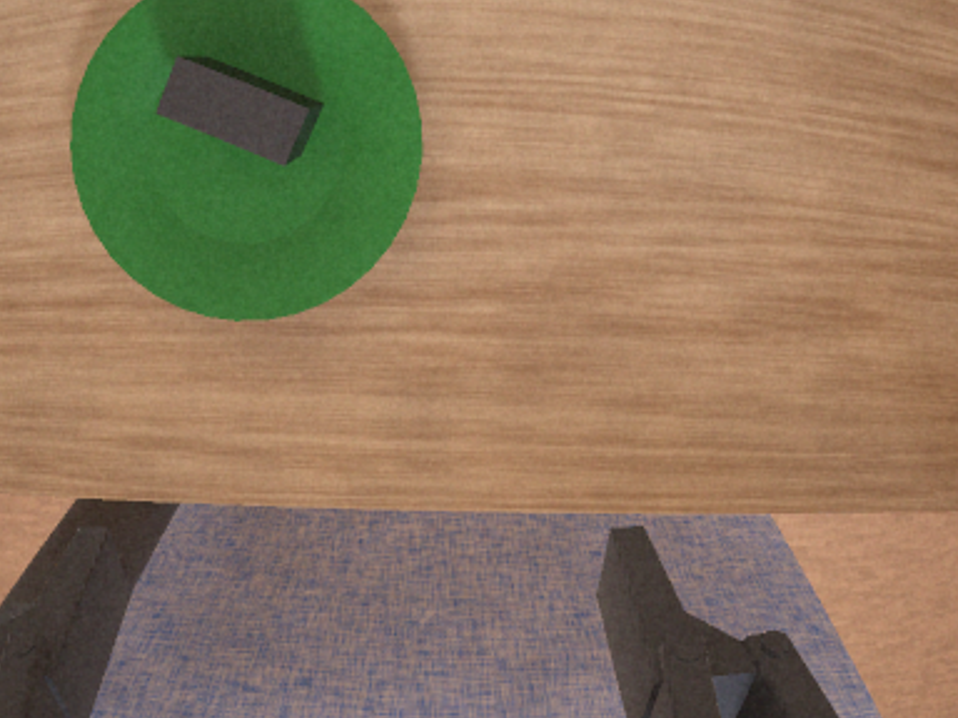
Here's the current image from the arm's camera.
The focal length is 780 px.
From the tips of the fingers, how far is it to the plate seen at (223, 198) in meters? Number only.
0.316

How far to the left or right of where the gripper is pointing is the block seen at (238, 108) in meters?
0.070 to the left

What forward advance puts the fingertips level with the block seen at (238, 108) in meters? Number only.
0.263

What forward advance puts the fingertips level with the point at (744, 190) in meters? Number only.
0.291

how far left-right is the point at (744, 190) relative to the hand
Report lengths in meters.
0.193 to the right

